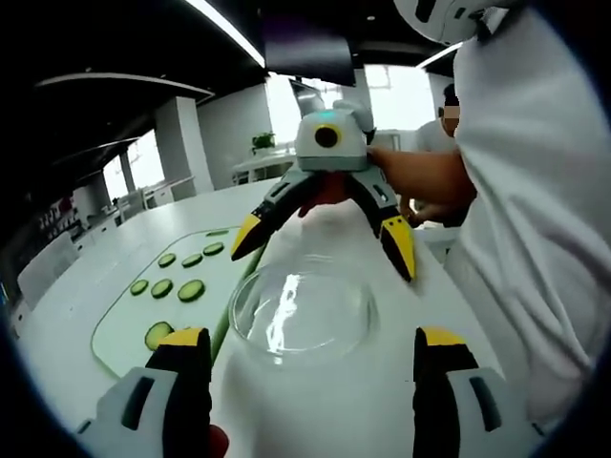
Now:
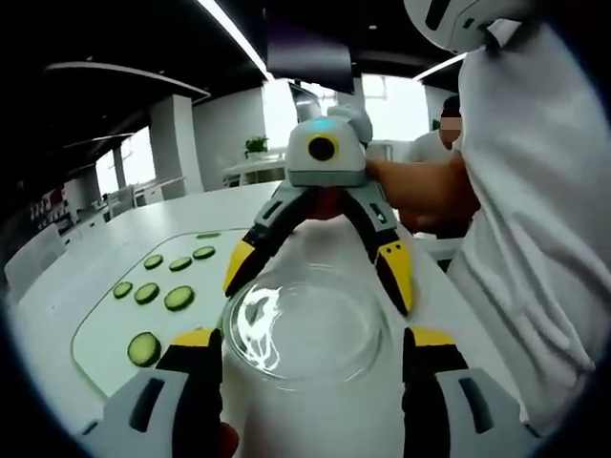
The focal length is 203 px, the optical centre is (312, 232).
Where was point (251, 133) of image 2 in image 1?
[257, 129]
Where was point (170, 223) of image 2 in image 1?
[181, 223]
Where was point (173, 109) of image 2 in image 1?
[177, 111]
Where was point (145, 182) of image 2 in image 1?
[154, 184]
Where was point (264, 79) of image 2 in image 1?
[267, 75]
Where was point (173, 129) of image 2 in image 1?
[179, 130]
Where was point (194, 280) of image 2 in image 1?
[204, 274]
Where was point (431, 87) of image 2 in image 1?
[435, 74]
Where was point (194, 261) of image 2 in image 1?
[204, 258]
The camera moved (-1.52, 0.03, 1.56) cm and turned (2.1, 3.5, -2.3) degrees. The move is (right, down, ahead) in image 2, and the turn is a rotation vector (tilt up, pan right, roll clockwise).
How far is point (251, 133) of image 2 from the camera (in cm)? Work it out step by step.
Match in image 1: (257, 129)
Lens distortion: too large to triangulate
Depth: about 402.7 cm
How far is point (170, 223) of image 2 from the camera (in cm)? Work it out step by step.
Match in image 1: (181, 223)
Lens distortion: too large to triangulate
Depth: about 39.3 cm
